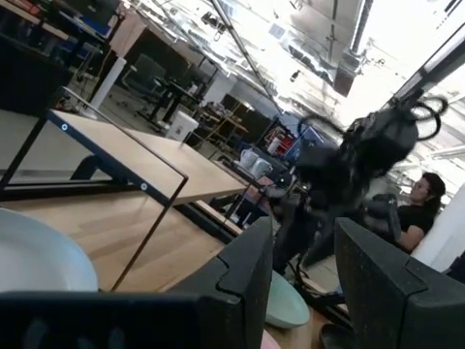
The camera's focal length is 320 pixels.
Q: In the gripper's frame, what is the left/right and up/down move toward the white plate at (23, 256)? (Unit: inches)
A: Left by 12.1 in, then down by 6.0 in
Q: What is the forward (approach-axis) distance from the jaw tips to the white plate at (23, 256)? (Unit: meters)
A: 0.209 m
